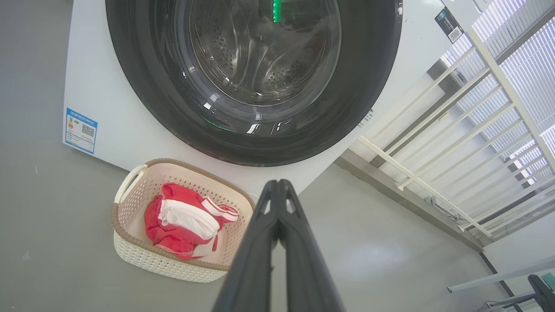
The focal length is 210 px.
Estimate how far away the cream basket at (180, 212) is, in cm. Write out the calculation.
Real span ≈ 25.2 cm
Opposite edges: (155, 272), (199, 169)
Apparent span = sqrt((199 - 155)^2 + (272 - 169)^2) = 112 px
Depth = focal length * real span / apparent span = 210 * 25.2 / 112 = 47.2 cm
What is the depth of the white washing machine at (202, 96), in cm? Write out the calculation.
Real span ≈ 72.4 cm
Opposite edges: (64, 96), (399, 96)
Apparent span = 399 - 64 = 335 px
Depth = focal length * real span / apparent span = 210 * 72.4 / 335 = 45.4 cm
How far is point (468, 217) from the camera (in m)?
2.20
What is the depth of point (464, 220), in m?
2.26
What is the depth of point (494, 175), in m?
1.92
